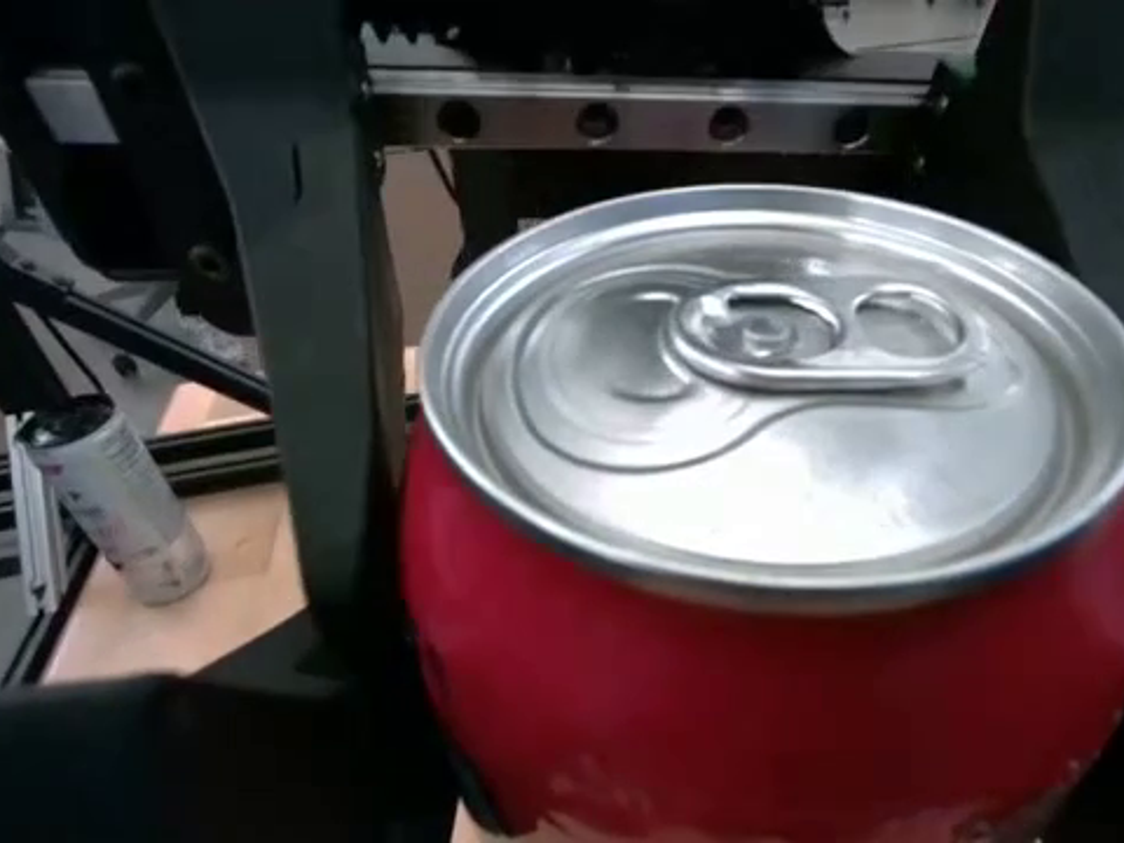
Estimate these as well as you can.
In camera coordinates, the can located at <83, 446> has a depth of 47.6cm.
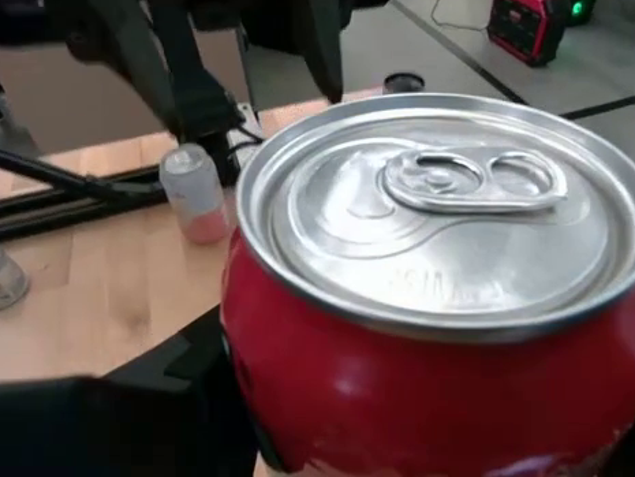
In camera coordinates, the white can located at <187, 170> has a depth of 51.5cm.
